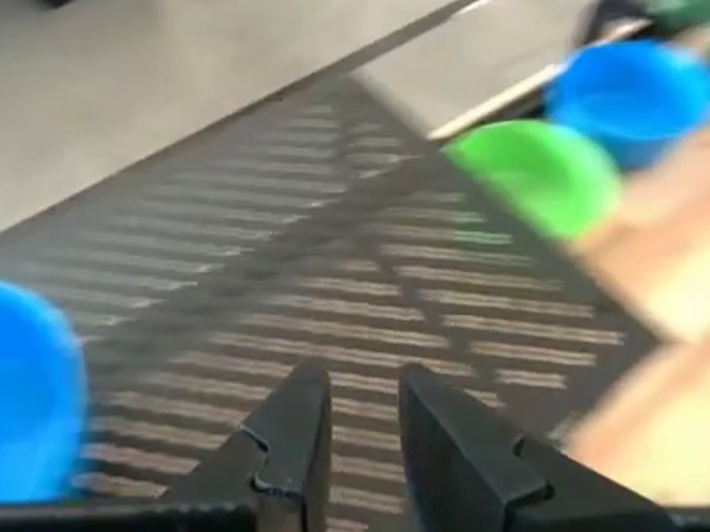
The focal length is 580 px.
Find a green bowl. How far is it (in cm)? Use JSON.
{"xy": [538, 164], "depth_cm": 46.4}
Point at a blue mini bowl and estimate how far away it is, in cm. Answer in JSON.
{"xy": [637, 93], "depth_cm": 49.0}
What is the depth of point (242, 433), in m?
0.076
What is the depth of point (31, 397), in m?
0.227
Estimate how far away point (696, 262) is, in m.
0.422
